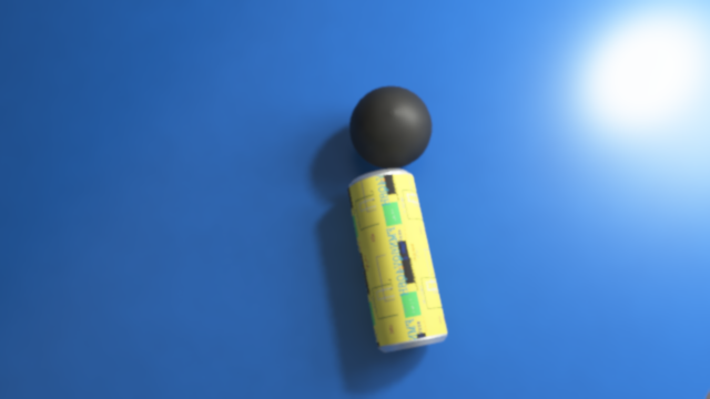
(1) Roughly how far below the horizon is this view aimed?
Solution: 76 deg
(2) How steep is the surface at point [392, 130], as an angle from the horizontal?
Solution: 24 deg
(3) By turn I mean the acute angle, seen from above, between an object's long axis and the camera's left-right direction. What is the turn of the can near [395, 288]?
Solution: 79 deg
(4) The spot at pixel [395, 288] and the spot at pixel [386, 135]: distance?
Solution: 5 inches
